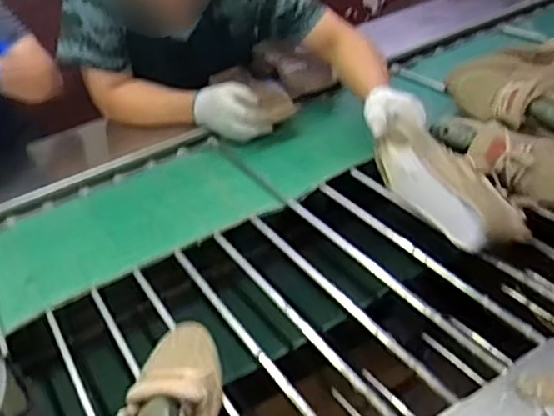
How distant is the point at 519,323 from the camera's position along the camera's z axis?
789 millimetres

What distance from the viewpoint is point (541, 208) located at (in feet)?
3.210

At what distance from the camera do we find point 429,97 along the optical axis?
1245 mm

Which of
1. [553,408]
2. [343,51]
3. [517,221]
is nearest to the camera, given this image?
[553,408]

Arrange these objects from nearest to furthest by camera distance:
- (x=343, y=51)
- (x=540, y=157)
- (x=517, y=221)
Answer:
1. (x=517, y=221)
2. (x=540, y=157)
3. (x=343, y=51)

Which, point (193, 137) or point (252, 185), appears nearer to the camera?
point (252, 185)

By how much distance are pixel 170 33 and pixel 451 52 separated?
2.365 feet

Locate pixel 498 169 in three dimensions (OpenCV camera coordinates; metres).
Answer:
(0.346, -0.060, 0.996)

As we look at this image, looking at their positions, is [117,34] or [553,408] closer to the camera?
[553,408]

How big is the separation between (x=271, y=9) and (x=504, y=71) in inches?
18.71

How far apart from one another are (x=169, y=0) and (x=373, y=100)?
0.487 m

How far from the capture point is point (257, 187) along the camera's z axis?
1.166 meters

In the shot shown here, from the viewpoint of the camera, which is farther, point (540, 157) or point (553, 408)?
point (540, 157)

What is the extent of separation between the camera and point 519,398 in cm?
67.0

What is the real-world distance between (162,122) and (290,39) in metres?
0.333

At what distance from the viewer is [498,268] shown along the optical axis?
0.920m

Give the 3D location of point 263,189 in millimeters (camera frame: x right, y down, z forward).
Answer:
(-24, -34, 1159)

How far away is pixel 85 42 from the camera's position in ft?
4.270

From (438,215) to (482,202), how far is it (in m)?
0.063

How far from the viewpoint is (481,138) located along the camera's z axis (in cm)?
100.8

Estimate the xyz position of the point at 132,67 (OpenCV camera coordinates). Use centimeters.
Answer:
(-31.7, -30.7, 139.6)

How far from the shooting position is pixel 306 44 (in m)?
1.335

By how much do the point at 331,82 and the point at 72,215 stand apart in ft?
1.916
